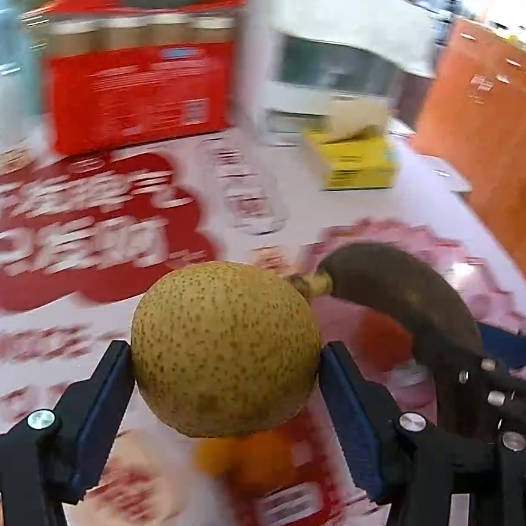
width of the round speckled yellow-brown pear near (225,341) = 5.5 cm
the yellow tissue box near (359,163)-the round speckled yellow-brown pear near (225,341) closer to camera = The round speckled yellow-brown pear
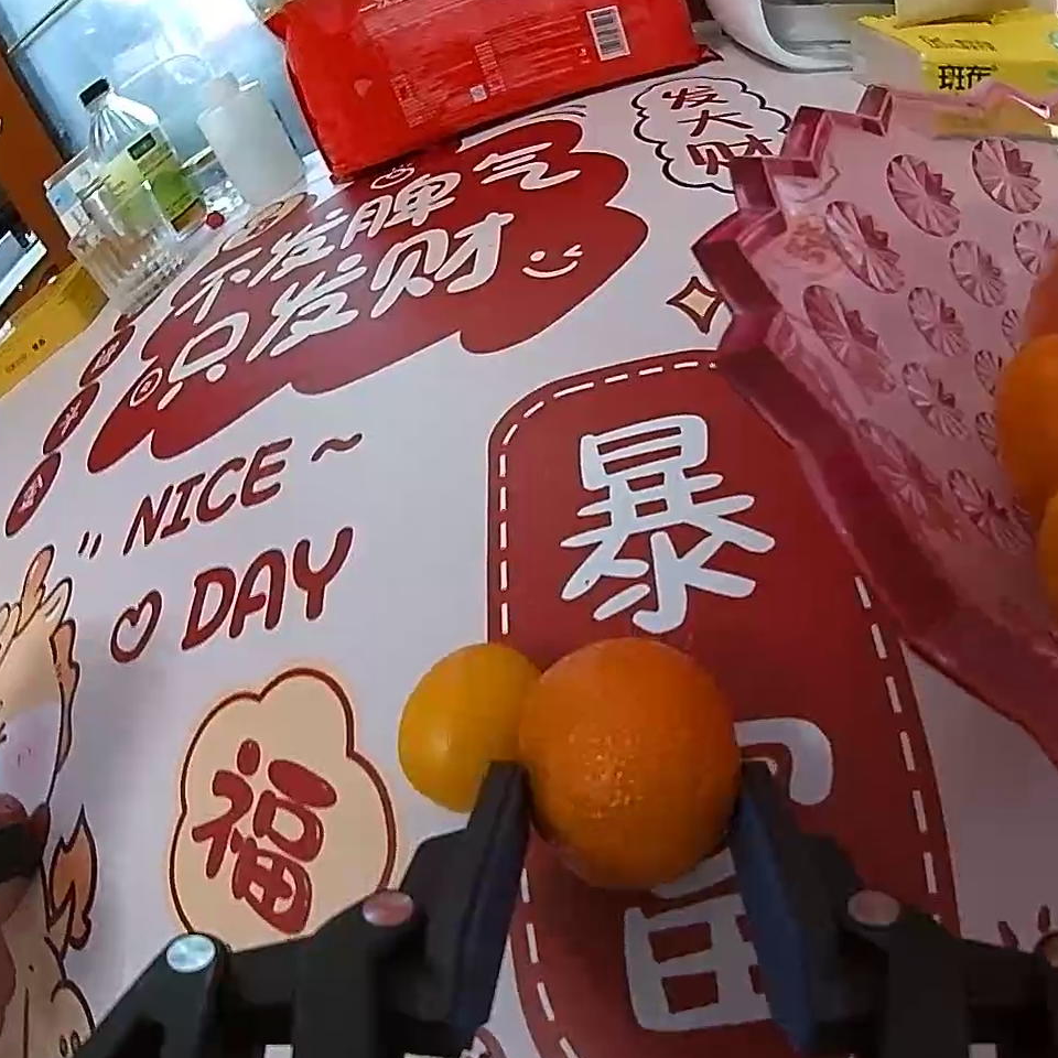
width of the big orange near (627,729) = 3.5 cm
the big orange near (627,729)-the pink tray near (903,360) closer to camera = The big orange
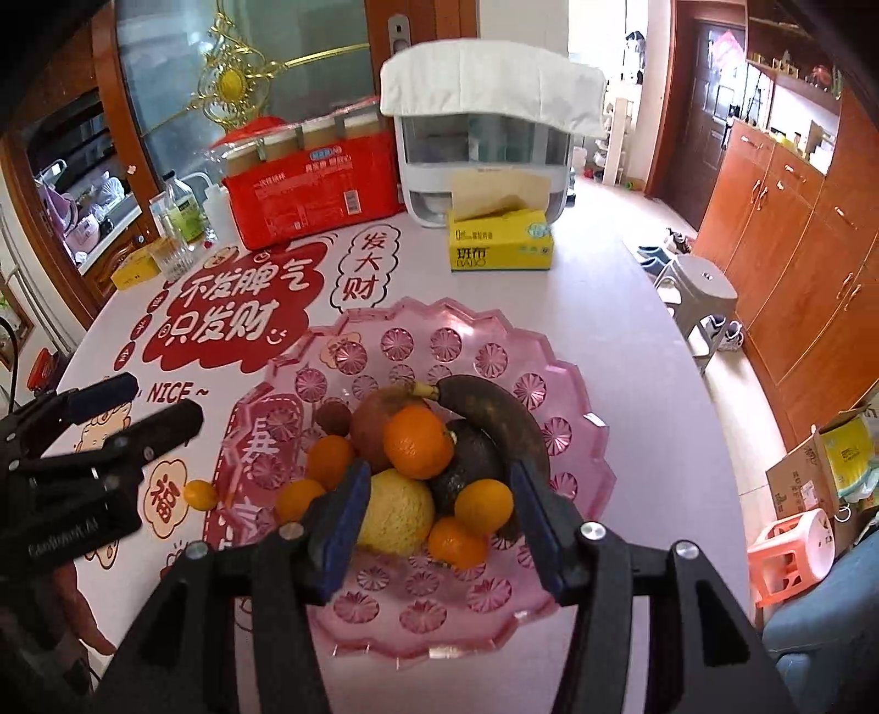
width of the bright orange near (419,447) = 3.9 cm
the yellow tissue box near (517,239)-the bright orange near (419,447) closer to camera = The bright orange
